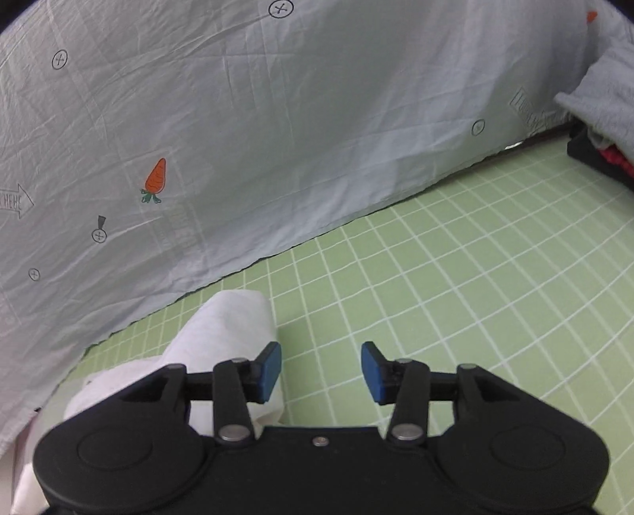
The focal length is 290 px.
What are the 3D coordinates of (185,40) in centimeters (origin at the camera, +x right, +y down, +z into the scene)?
(-15.7, -26.3, 22.4)

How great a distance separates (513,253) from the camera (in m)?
0.276

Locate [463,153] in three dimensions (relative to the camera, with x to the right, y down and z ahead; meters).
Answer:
(0.196, -0.171, 0.360)

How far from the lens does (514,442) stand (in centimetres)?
4.5

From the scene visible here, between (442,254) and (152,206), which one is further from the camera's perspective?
(152,206)

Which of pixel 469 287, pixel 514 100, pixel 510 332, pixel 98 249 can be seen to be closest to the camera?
pixel 510 332

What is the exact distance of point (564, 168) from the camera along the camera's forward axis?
0.330m

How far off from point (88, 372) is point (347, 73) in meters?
0.624

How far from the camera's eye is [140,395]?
69mm

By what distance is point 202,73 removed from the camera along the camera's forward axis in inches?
10.20

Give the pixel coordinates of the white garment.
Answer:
(226,329)

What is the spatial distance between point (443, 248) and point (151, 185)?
1.249 ft

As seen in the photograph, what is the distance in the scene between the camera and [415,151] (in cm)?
36.3

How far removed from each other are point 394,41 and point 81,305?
2.103ft

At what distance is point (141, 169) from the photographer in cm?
31.7

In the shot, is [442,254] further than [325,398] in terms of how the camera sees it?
Yes

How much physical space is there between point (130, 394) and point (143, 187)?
0.363 metres

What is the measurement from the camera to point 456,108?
1.092ft
